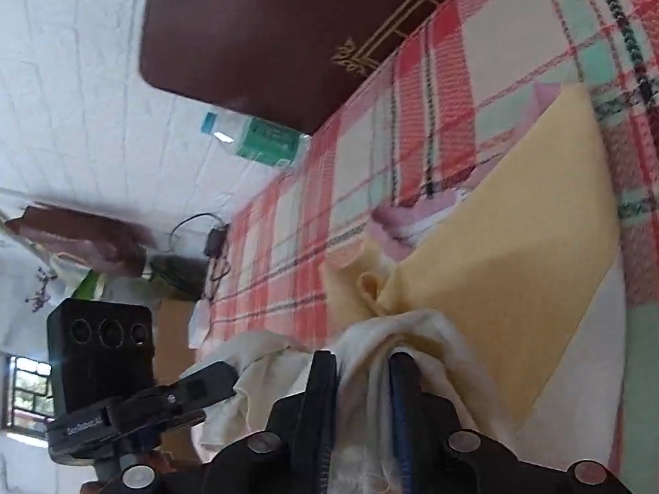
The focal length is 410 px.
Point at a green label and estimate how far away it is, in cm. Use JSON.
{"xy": [271, 144], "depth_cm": 53.7}
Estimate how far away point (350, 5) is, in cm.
32.1
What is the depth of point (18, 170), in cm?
70.3
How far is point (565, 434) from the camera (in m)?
0.136
